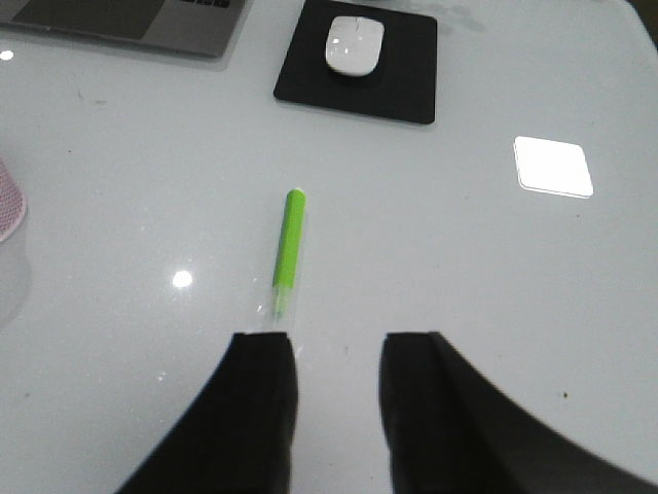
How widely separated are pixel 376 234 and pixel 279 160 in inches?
4.51

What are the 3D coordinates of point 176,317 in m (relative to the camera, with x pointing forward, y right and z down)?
(0.352, -0.103, 0.057)

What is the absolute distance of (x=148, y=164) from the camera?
1.431 ft

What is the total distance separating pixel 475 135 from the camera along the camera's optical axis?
0.500 m

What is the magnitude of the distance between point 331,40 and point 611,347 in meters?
0.388

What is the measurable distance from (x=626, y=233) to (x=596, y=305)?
0.089 metres

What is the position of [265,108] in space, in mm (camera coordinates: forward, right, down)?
(495, -59, -124)

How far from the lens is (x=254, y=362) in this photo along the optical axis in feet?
0.330

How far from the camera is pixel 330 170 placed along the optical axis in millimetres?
453

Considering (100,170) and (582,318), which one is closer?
(582,318)

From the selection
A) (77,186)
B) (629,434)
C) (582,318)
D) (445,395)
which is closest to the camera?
(445,395)

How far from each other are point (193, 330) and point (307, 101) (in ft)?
0.864

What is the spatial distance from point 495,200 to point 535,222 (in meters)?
0.038

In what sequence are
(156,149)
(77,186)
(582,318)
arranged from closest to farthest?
(582,318) < (77,186) < (156,149)

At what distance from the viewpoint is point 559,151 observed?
1.630ft

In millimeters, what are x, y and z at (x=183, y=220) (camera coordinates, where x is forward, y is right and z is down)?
(403, -113, -12)

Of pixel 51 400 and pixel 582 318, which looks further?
pixel 582 318

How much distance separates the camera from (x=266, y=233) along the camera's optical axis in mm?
404

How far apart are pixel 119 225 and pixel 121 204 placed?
0.074 ft

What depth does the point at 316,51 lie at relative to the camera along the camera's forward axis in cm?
55.7

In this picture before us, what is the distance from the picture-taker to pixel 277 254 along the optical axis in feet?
1.285

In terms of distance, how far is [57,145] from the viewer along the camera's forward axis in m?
0.439
